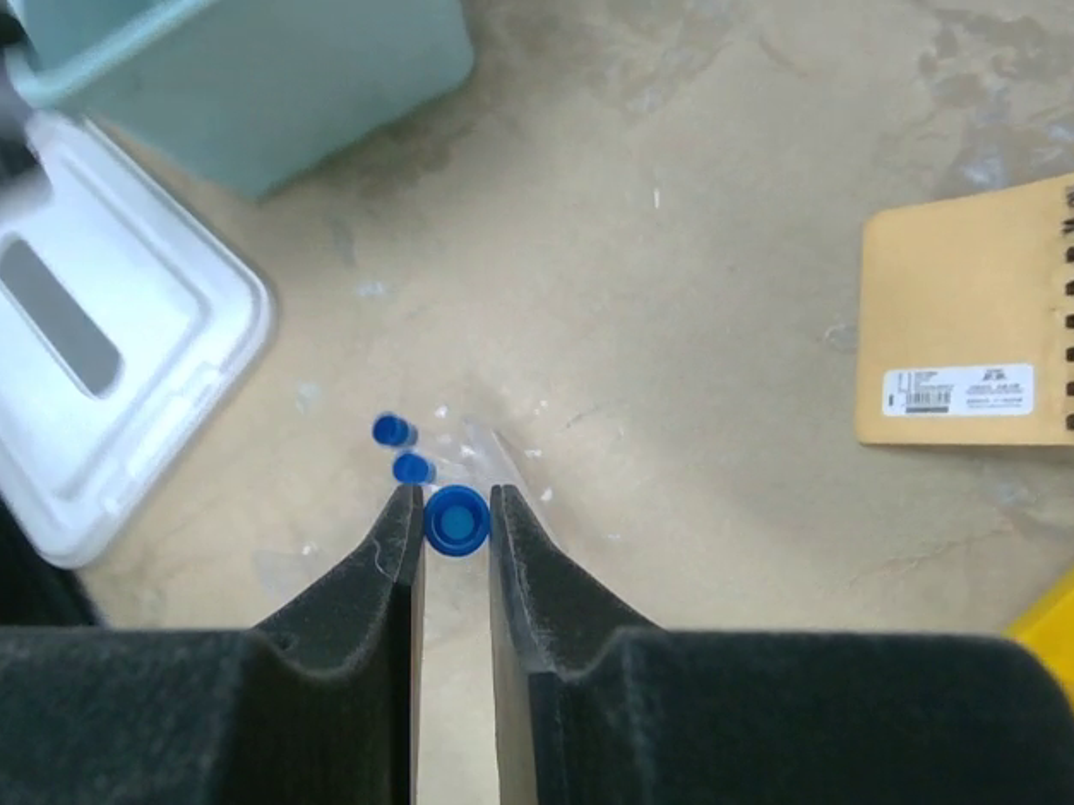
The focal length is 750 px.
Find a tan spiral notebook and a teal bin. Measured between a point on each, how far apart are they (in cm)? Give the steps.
Tan spiral notebook: at (1020, 278), depth ≈ 28.2 cm
Teal bin: at (242, 84), depth ≈ 36.3 cm
Gap in the image plane ≈ 34.1 cm
Depth gap = 36.3 - 28.2 = 8.1 cm
Total distance = sqrt(gap in the image plane^2 + depth gap^2) = sqrt(34.1^2 + 8.1^2) = 35.0 cm
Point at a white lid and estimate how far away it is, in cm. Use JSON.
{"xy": [86, 312], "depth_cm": 47.6}
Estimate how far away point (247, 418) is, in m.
0.429
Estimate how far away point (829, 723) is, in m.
0.032
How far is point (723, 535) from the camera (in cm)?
32.2
